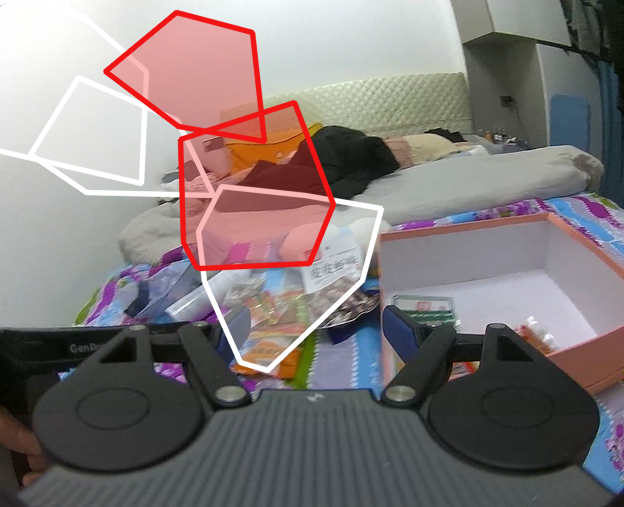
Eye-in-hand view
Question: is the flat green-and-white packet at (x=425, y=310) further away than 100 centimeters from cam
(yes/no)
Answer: no

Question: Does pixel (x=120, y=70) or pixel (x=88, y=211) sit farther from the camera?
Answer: When pixel (x=120, y=70) and pixel (x=88, y=211) are compared by camera distance, the farther is pixel (x=120, y=70).

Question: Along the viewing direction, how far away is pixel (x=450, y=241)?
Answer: In camera coordinates, pixel (x=450, y=241) has a depth of 45.4 centimeters.

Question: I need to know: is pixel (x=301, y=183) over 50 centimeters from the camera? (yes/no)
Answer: yes

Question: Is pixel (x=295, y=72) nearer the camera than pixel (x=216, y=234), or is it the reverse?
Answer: Of pixel (x=295, y=72) and pixel (x=216, y=234), nearest the camera position is pixel (x=216, y=234).

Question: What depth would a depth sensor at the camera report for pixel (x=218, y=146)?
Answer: By my estimate, pixel (x=218, y=146) is 205.3 centimeters from the camera.

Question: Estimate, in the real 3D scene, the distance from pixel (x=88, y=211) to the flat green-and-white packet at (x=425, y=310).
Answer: Pixel (x=88, y=211) and the flat green-and-white packet at (x=425, y=310) are 150.2 centimeters apart.

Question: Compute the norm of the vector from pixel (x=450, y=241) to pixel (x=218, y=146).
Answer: From pixel (x=450, y=241) to pixel (x=218, y=146) it is 201.1 centimeters.

